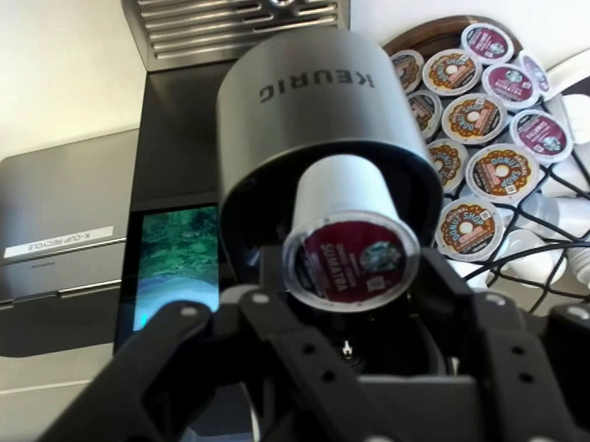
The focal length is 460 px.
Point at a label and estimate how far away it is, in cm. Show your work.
Position in the image: (59, 242)
Opposite edges: (4, 254), (113, 230)
Apparent size = √((113 - 4)² + (254 - 230)²) = 112 px
True size ≈ 11.9 cm
Depth = focal length × true size / apparent size = 460 × 11.9 / 112 = 48.9 cm
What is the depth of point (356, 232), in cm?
15.7
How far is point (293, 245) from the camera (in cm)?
16.0
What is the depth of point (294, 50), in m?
0.245
